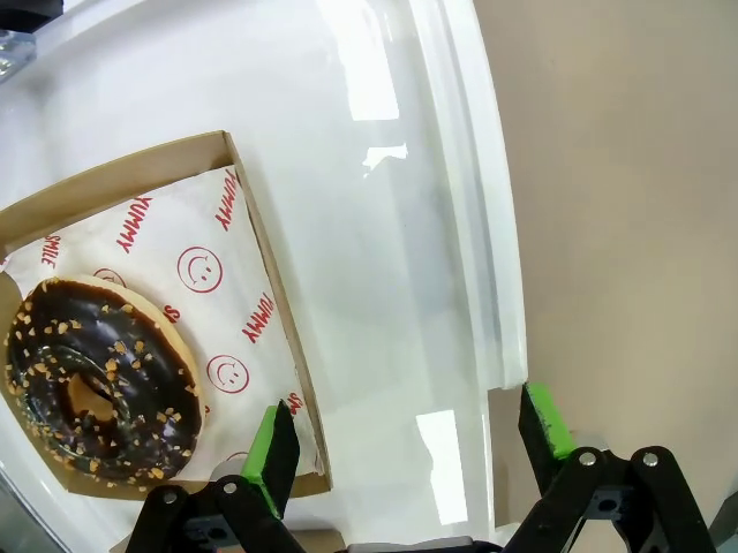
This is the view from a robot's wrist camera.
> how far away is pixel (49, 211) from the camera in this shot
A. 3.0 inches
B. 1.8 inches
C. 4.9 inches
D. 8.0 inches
C.
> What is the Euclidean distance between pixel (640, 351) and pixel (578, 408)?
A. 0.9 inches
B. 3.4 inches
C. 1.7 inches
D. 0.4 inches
C.
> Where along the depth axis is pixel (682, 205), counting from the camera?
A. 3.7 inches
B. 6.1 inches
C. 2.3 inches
B.
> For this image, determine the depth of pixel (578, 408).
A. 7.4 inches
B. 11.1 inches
A.
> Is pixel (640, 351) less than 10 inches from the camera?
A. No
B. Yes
B.
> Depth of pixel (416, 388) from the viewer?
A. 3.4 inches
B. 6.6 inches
B.
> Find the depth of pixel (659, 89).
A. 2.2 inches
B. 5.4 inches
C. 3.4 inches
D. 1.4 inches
B.
